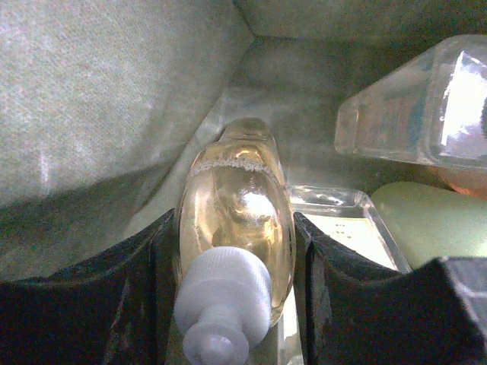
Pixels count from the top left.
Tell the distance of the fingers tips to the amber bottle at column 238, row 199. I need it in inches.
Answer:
I estimate 1.3 in.
